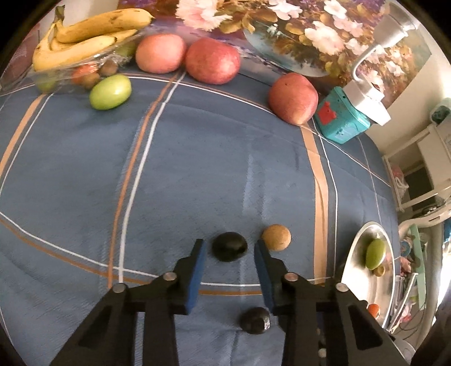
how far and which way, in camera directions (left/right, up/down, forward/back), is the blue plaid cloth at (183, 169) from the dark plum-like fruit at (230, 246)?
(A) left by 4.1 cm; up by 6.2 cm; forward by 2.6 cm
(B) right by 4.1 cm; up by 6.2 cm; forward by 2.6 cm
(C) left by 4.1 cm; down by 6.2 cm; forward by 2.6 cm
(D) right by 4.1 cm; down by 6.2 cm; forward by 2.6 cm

A

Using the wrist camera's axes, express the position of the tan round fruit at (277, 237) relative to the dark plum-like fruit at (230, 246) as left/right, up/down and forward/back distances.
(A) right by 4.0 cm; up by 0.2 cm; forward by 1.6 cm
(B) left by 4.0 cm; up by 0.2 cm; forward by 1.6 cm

A

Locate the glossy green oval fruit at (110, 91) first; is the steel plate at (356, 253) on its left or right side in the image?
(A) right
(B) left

A

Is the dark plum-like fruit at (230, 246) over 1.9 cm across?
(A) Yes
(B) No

A

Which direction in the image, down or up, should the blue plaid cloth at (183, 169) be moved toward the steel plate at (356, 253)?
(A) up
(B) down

B

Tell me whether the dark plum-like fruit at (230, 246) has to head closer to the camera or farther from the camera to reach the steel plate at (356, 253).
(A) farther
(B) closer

A

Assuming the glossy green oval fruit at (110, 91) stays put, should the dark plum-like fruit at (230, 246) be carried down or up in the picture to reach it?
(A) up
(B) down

A

